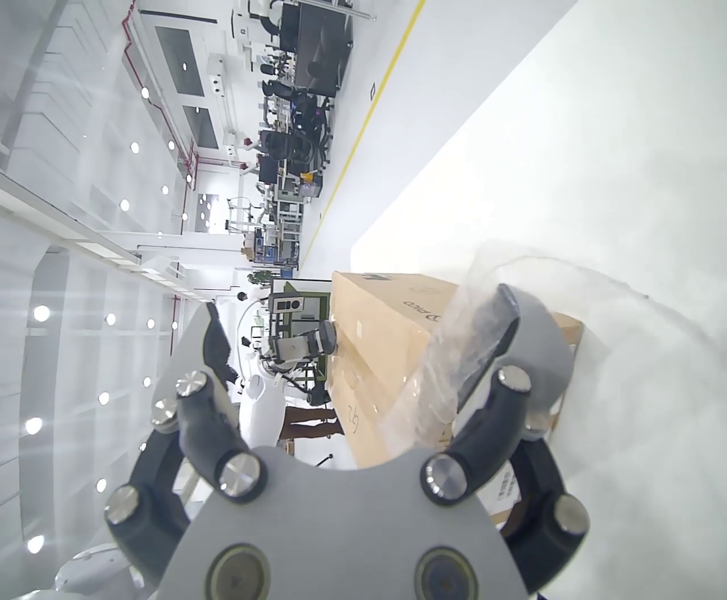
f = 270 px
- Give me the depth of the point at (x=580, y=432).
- Around 23.3 centimeters
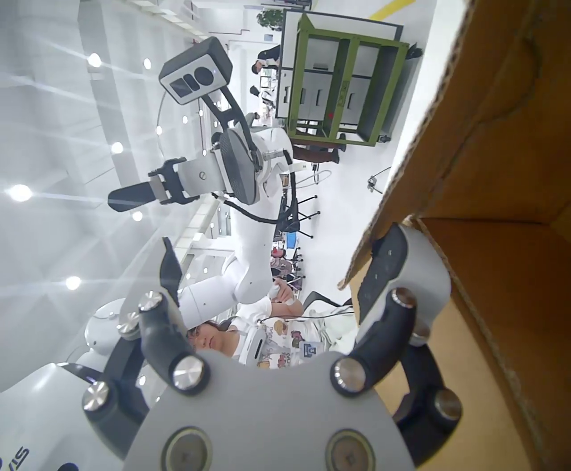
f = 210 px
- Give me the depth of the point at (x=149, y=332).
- Around 6.8 centimeters
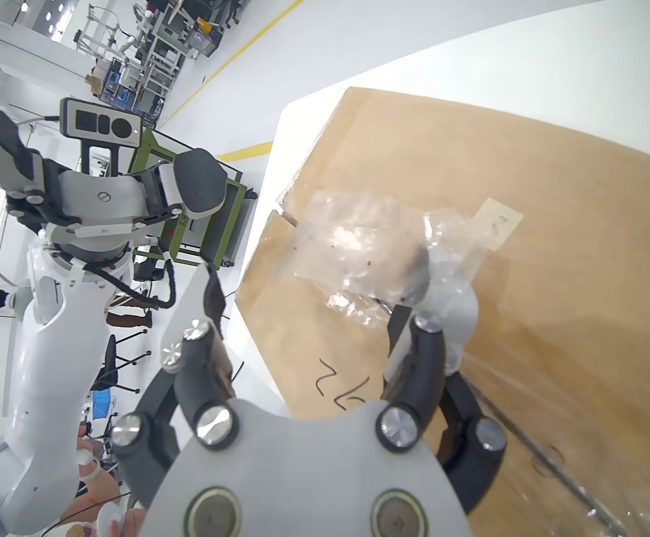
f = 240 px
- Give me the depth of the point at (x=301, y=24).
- Around 195.2 centimeters
